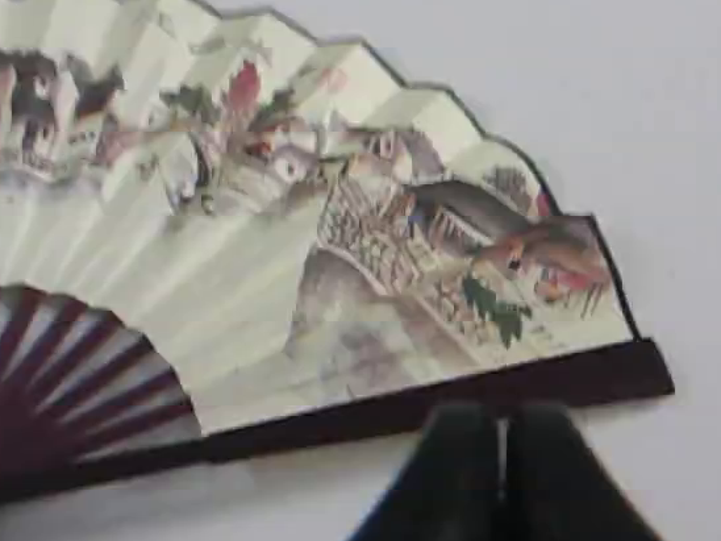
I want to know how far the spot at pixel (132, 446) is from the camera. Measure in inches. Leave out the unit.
19.4

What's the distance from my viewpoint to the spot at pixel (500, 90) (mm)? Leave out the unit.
618

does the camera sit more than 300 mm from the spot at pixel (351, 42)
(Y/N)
Y

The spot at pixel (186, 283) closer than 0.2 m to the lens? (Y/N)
N

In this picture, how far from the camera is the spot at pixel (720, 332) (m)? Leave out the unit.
0.529

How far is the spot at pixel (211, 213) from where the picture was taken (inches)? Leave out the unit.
22.3

